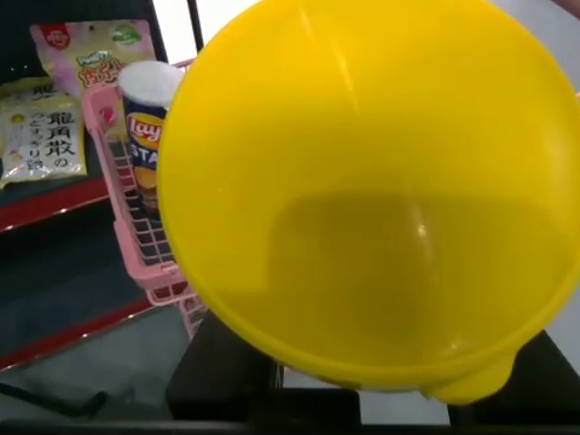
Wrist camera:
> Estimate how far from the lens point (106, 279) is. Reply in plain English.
In this image, the depth of point (106, 279) is roughly 41.0 inches.
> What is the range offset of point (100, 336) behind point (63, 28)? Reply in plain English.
The camera's distance to point (100, 336) is greater than its distance to point (63, 28) by 16.2 inches.
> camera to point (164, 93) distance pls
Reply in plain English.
The distance from the camera to point (164, 93) comes out to 16.0 inches.
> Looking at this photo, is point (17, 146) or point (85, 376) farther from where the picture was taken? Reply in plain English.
Of point (17, 146) and point (85, 376), the more distant from the viewpoint is point (85, 376).
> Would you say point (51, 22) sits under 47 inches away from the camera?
Yep
